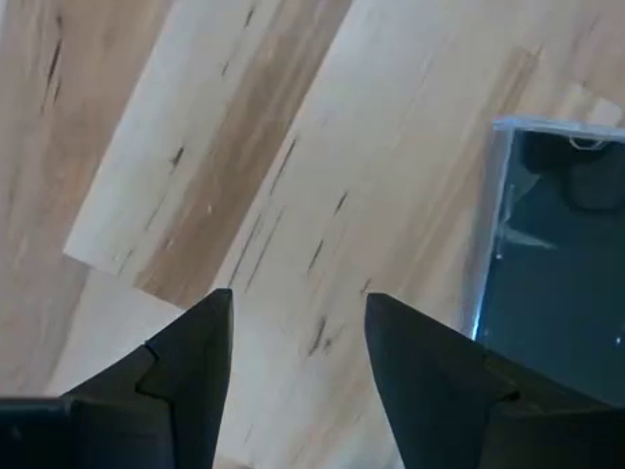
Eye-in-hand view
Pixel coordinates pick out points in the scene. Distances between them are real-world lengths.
distance the point at (131,48) to the point at (417,86) - 3.3 inches.
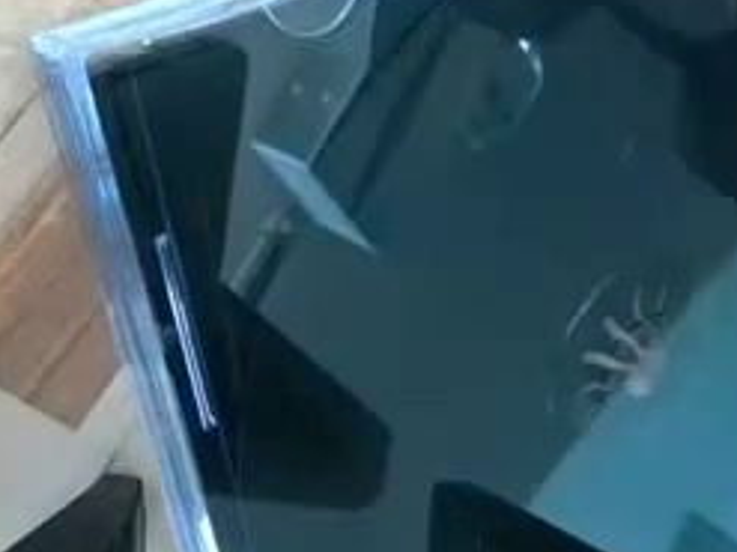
distance the point at (622,222) to the point at (565,34) - 1.0 inches.
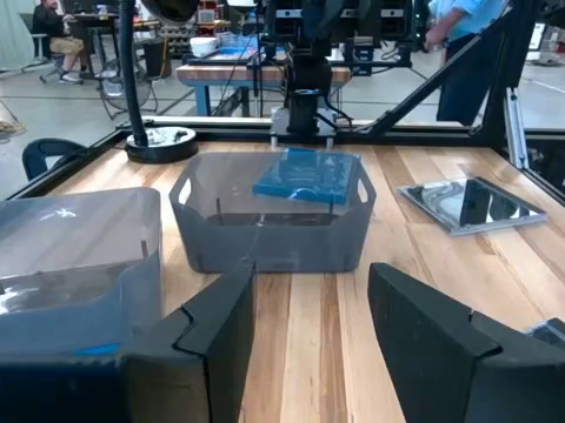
distance the point at (194,281) to the point at (174,252) - 2.3 inches.
